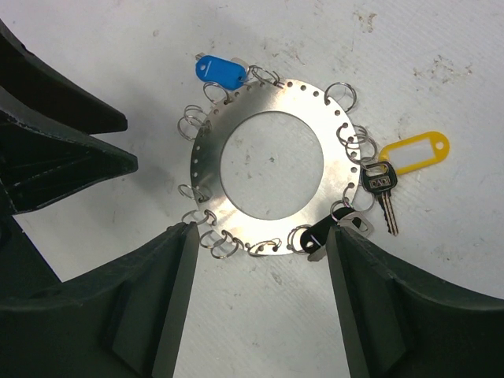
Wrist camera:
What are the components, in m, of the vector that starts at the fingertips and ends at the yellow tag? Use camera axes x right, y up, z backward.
(0.107, 0.043, -0.091)
